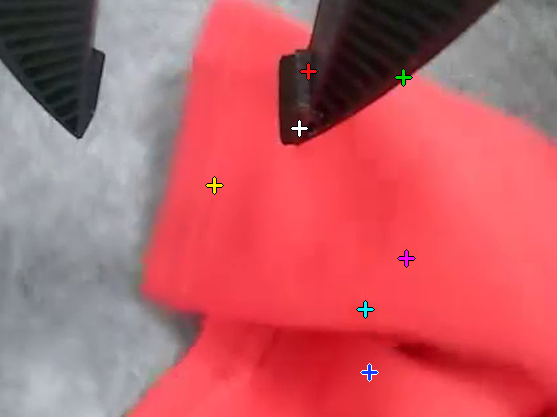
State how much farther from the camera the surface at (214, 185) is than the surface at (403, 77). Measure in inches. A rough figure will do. 3 inches
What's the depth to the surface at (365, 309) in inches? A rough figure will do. 6 inches
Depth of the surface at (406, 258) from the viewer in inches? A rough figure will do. 7 inches
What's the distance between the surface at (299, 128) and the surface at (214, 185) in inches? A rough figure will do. 2 inches
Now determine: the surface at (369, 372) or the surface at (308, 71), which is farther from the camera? the surface at (369, 372)
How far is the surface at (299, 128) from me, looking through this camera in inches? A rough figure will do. 5 inches
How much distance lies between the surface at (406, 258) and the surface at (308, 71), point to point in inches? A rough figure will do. 3 inches
